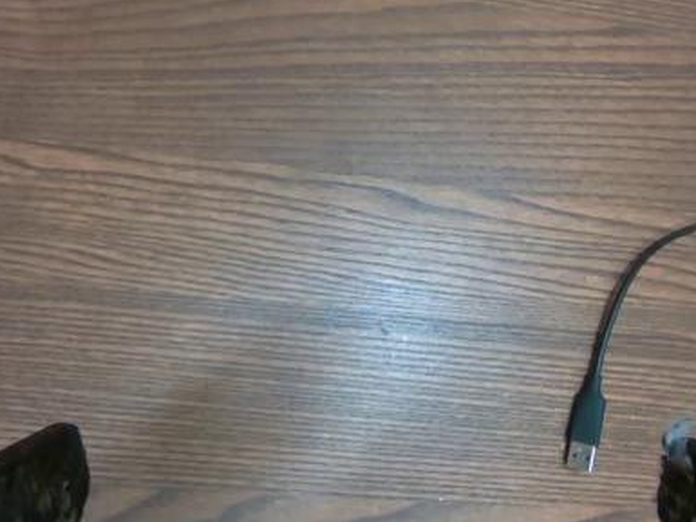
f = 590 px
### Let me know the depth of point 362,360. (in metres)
0.30m.

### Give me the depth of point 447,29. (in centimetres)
34cm.

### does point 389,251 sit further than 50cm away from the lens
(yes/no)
No.

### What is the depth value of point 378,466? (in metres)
0.29m.

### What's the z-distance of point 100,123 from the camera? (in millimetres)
312mm.

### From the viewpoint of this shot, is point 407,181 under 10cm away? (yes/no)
No.

